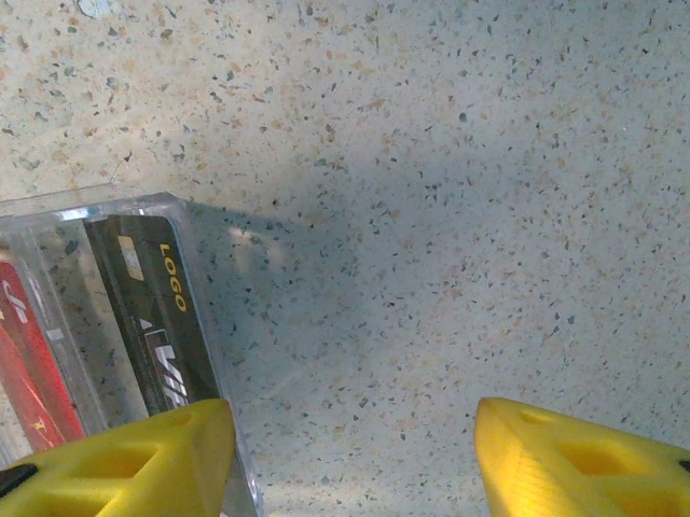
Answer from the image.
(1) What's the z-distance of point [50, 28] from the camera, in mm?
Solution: 120 mm
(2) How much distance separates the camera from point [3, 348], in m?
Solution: 0.114 m
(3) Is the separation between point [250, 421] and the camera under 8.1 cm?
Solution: no
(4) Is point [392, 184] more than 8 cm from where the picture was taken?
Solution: yes
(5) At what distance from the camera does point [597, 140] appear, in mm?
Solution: 177 mm
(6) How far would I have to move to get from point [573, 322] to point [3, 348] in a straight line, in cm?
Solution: 21.8 cm
